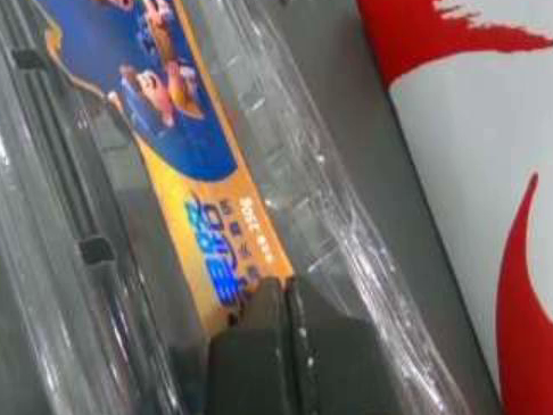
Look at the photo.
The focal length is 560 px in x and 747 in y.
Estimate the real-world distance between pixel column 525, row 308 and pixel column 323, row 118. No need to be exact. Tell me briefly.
About 11 cm apart.
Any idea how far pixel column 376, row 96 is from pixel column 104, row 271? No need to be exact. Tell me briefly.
~23 cm
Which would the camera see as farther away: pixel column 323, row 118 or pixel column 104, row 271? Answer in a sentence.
I'd go with pixel column 323, row 118.
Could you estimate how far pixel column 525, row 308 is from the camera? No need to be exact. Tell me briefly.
25 cm.
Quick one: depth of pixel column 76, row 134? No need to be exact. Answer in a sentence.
It's roughly 15 cm from the lens.
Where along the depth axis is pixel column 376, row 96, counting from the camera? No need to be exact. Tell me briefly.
About 34 cm from the camera.
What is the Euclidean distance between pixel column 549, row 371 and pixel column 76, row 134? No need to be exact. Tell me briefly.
About 21 cm, straight-line.
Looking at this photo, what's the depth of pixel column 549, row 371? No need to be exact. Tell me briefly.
Depth: 24 cm.
